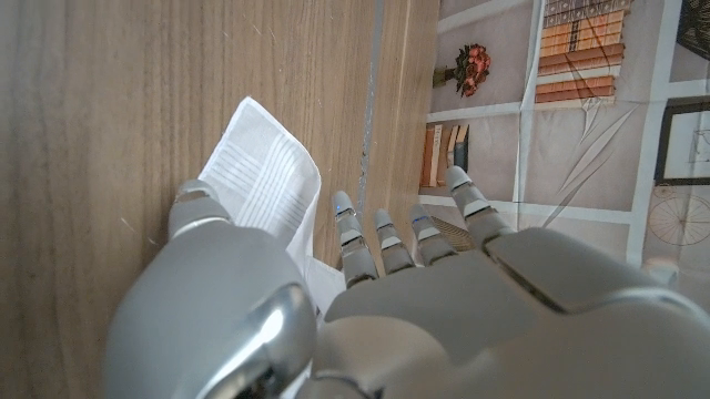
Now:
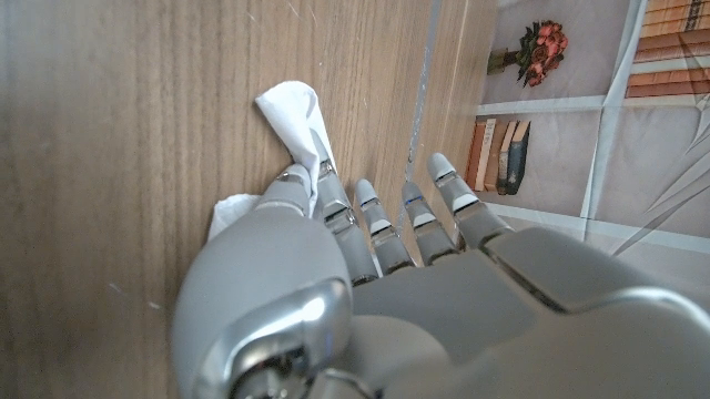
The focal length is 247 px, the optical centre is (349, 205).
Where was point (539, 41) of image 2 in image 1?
[470, 60]
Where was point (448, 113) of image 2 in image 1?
[398, 118]
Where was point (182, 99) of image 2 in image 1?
[175, 88]
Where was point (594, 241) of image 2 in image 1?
[524, 219]
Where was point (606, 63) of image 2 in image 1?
[519, 77]
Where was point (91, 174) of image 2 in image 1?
[112, 135]
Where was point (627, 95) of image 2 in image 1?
[536, 101]
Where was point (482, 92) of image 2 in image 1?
[429, 103]
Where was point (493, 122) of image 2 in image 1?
[440, 127]
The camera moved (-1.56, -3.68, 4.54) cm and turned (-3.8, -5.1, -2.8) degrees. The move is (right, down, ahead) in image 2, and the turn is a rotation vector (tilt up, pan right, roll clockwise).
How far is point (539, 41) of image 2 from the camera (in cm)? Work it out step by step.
Same point in image 1: (470, 60)
Lens distortion: small, but non-square pixels can throw off triangulation
Depth ≈ 40.9 cm
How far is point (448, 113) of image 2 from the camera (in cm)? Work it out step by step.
Same point in image 1: (398, 118)
Lens distortion: small, but non-square pixels can throw off triangulation
Depth ≈ 35.8 cm
